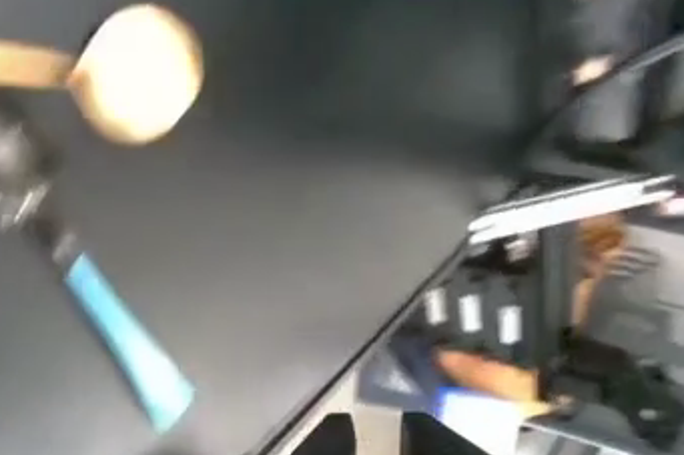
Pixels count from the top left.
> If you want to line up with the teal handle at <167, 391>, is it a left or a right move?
left
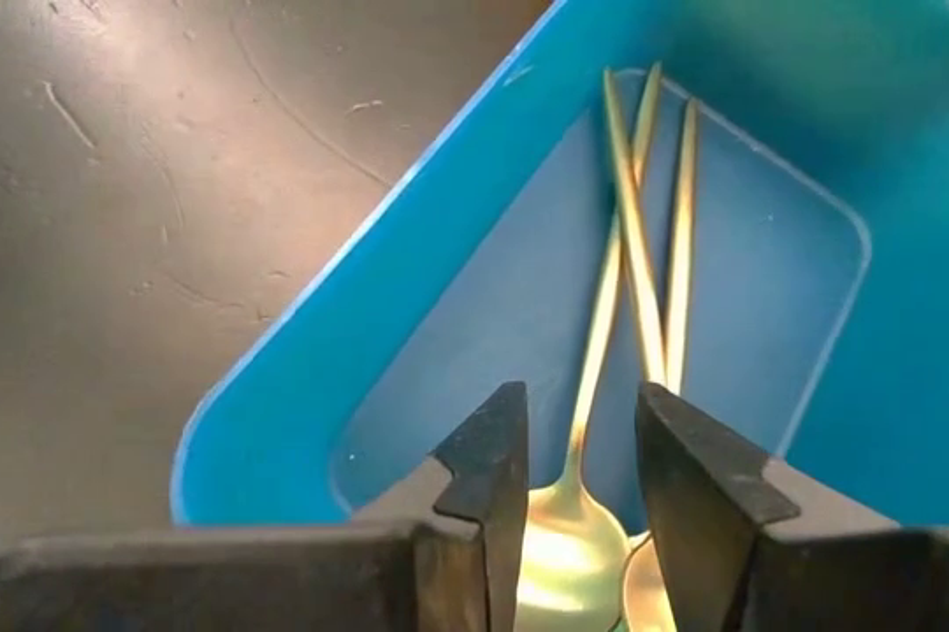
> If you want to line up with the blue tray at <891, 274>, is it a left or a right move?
right
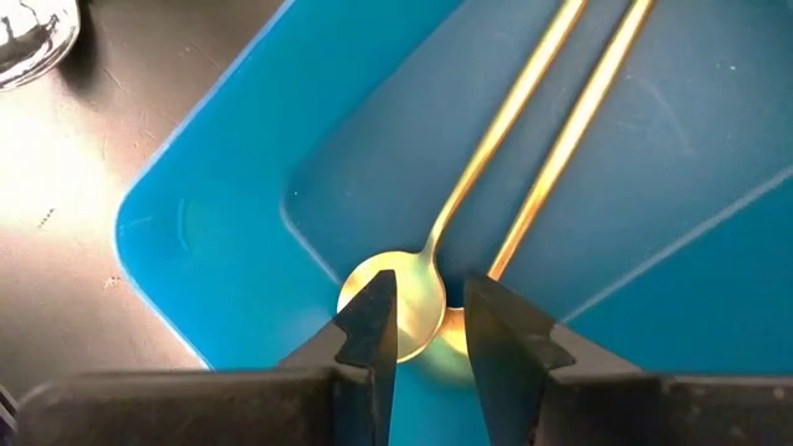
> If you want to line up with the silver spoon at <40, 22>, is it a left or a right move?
left
